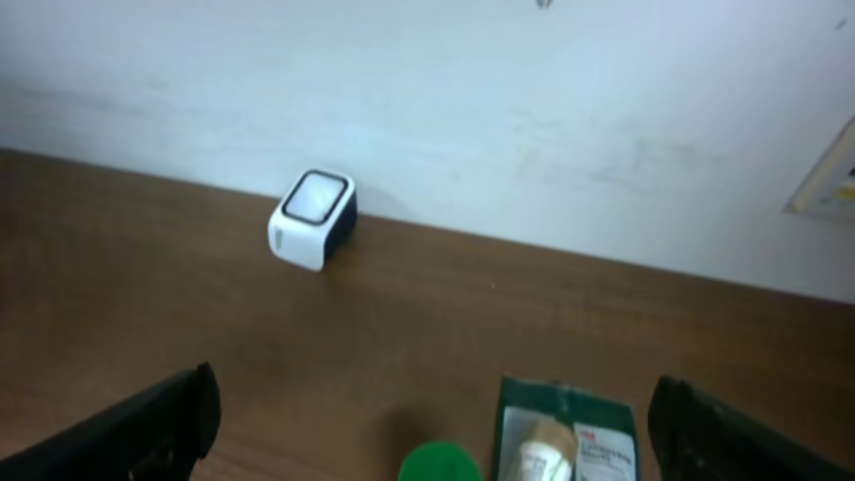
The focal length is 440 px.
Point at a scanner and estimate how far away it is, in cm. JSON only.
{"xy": [311, 218], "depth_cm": 59.1}
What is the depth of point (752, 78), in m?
0.46
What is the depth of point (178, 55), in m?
0.61
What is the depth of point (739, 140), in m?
0.51
